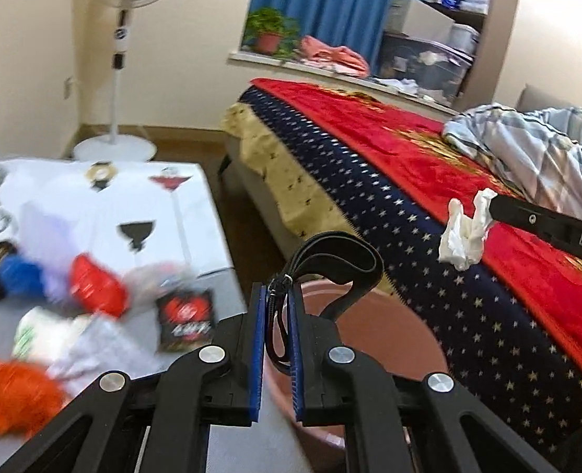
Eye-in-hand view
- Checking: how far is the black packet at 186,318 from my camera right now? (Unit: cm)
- ~33.4cm
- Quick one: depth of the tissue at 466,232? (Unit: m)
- ~0.202m
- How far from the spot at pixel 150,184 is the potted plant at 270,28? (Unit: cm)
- ~149.8cm
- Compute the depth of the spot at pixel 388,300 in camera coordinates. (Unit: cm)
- ~45.6cm
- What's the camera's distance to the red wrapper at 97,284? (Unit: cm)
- ~29.5cm
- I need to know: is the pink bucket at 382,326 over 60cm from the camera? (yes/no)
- no
